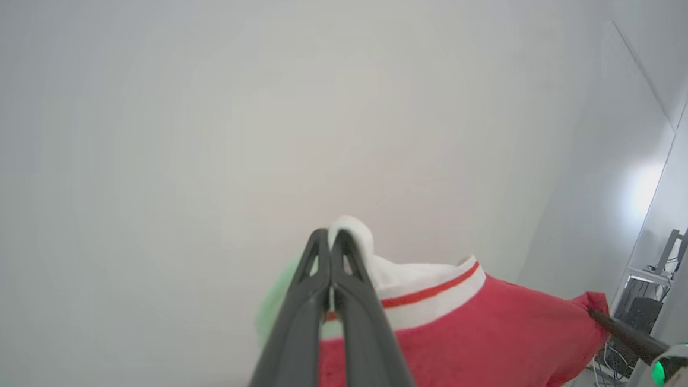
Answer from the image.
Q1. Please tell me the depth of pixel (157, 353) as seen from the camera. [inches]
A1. 10.3 in

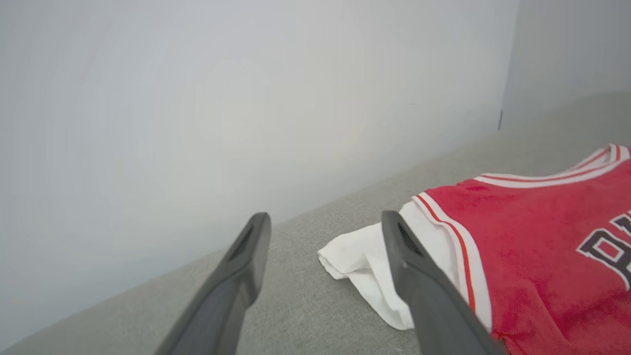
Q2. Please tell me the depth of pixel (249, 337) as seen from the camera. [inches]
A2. 8.9 in

